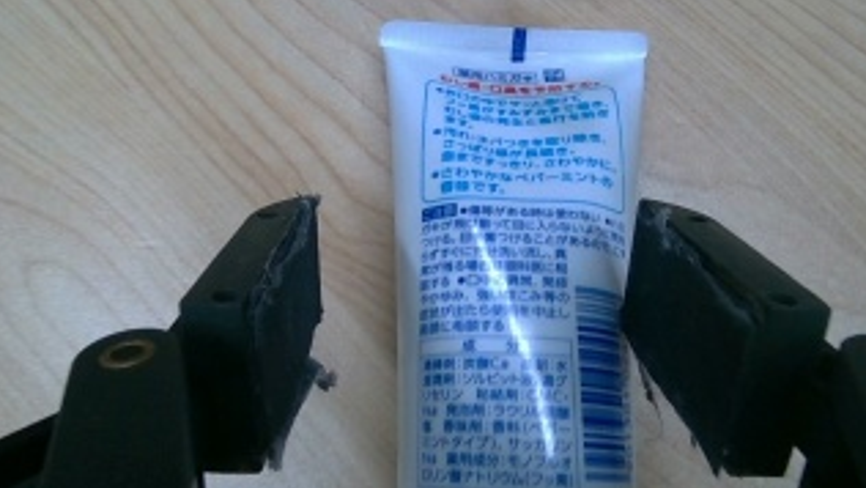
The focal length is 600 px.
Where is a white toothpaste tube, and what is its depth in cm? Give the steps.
Location: (511, 275)
Endpoints: (401, 286), (623, 286)
Size in the image = 623 - 401 = 222 px
Physical size ≈ 4.0 cm
Distance = focal length * physical size / size in the image = 600 * 4.0 / 222 = 10.8 cm
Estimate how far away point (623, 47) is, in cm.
13.7
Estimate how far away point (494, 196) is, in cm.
11.2
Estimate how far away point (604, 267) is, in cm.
10.6
